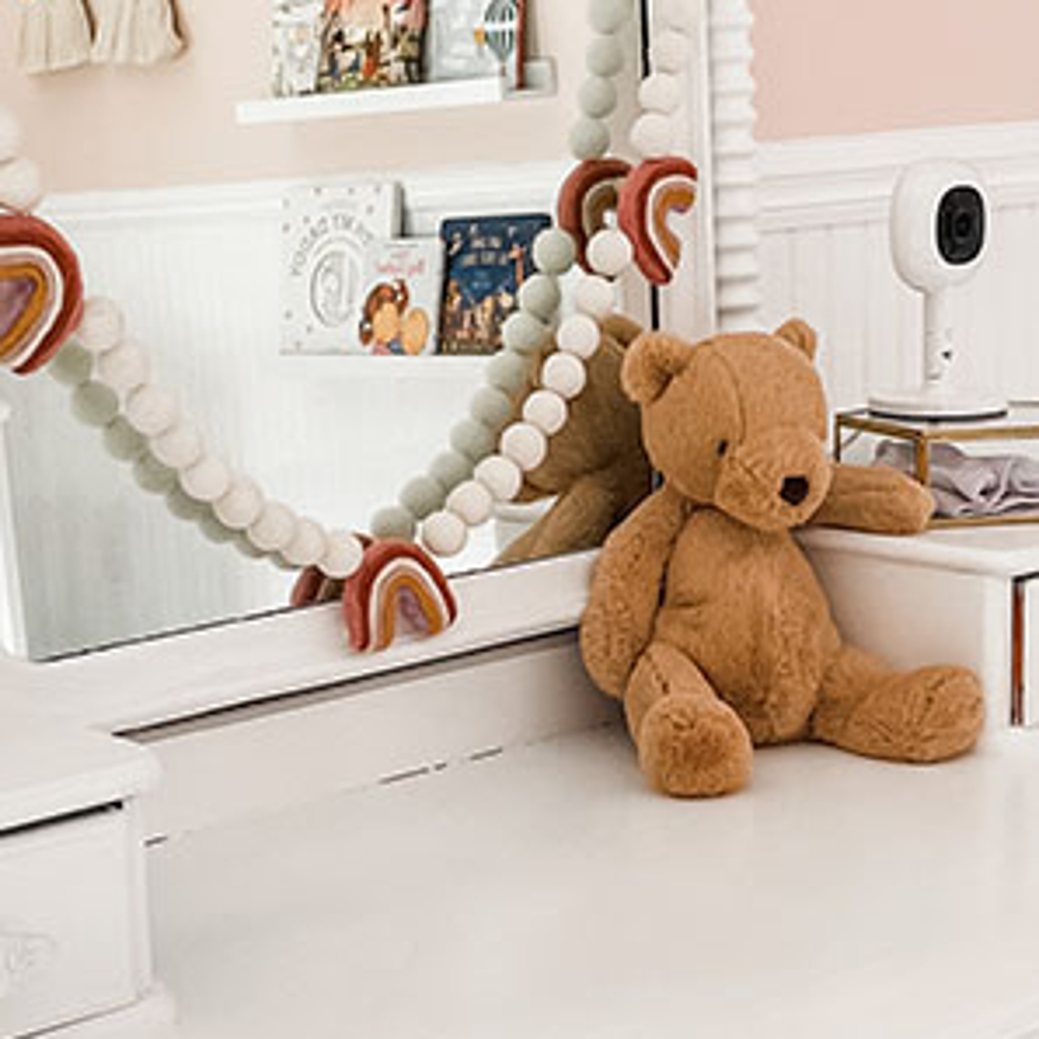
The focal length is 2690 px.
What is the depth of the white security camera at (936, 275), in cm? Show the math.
Endpoints: (923, 168), (938, 418)
Real size: about 16.2 cm
Size in the image = sqrt((938 - 923)^2 + (418 - 168)^2) = 250 px
Depth = focal length * real size / size in the image = 2690 * 16.2 / 250 = 174.3 cm
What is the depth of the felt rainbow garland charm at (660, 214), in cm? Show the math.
Endpoints: (679, 157), (647, 285)
Real size: about 8.1 cm
Size in the image = sqrt((679 - 647)^2 + (285 - 157)^2) = 132 px
Depth = focal length * real size / size in the image = 2690 * 8.1 / 132 = 165.1 cm
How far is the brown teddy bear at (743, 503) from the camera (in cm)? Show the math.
Endpoints: (743, 331), (743, 789)
Real size: about 27.3 cm
Size in the image = 789 - 331 = 458 px
Depth = focal length * real size / size in the image = 2690 * 27.3 / 458 = 160.3 cm
